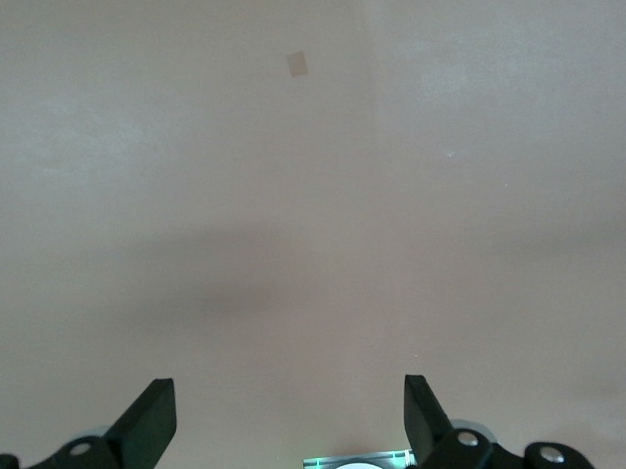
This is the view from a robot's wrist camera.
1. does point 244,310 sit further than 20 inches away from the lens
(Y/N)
Y
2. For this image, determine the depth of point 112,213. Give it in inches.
23.1 inches
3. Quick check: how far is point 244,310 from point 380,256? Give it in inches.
9.1 inches
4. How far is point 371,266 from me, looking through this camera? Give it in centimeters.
59.1 centimeters
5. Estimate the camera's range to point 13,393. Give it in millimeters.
670 millimeters
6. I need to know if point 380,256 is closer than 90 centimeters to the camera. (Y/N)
Y
